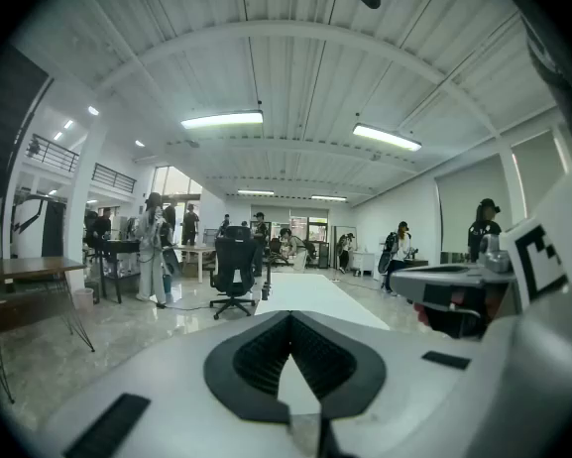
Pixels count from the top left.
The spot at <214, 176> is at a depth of 429 cm.
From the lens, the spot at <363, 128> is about 166 cm away.
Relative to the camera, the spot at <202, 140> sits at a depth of 251 cm.
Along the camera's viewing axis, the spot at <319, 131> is 227 cm out.
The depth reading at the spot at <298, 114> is 194 cm.
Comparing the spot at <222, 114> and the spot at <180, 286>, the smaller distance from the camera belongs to the spot at <222, 114>.
